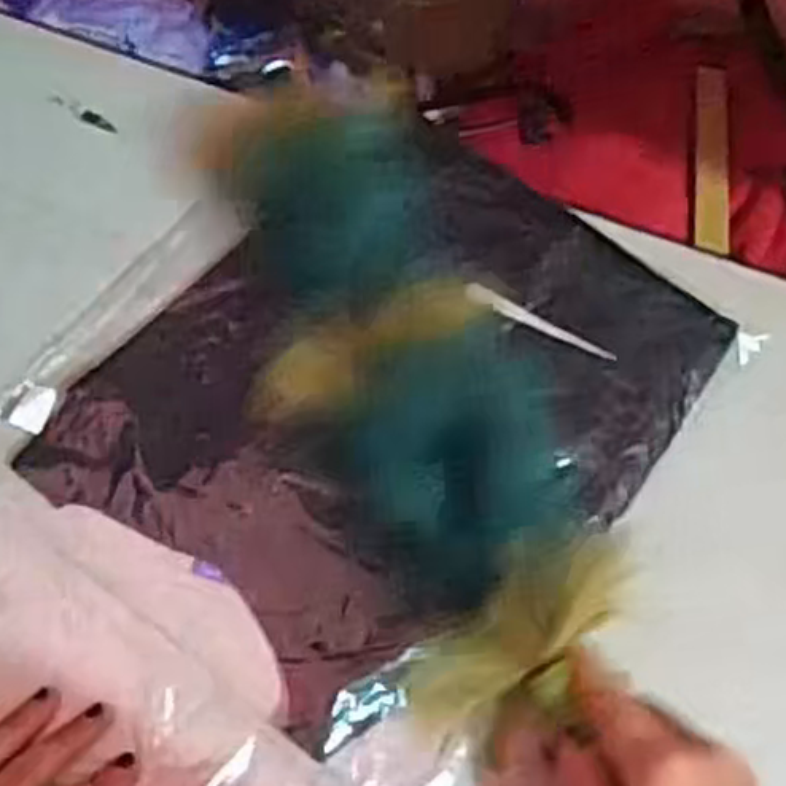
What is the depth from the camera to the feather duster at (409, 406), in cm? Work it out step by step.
Edge pixels: (245, 98), (561, 719)
Physical span parallel to the image plane: about 33.4 cm
Span in the image = sqrt((561 - 245)^2 + (719 - 98)^2) = 697 px
Focal length: about 1130 px
Depth = focal length * physical span / span in the image = 1130 * 33.4 / 697 = 54.1 cm
